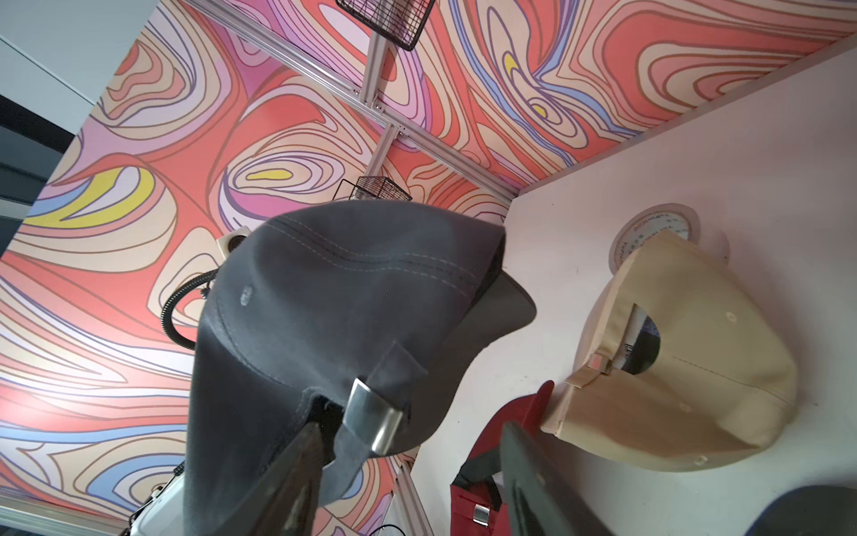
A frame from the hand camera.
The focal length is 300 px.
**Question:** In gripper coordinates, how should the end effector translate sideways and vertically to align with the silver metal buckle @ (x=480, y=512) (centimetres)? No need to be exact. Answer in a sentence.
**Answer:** Move 8 centimetres right and 35 centimetres down.

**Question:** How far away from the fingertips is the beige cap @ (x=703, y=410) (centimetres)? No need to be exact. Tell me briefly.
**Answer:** roughly 30 centimetres

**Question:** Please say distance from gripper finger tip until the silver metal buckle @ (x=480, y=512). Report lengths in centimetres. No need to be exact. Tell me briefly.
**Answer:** Around 39 centimetres, I'd say.

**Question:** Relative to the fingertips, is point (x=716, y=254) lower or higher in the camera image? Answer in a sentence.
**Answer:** In the camera image, point (x=716, y=254) appears higher than the fingertips.

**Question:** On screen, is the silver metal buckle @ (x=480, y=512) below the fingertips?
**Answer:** Yes.

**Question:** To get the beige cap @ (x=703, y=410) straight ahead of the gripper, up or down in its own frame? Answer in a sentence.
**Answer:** Move down.

